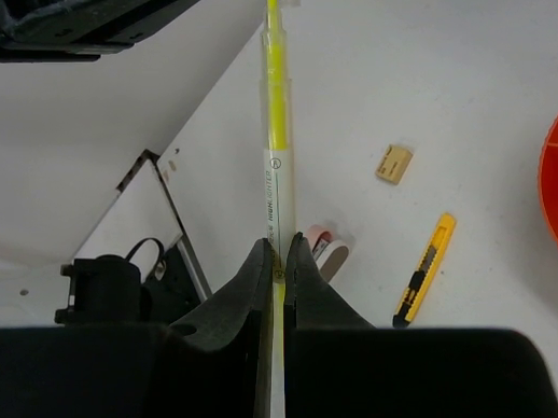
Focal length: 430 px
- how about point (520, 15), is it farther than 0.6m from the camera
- no
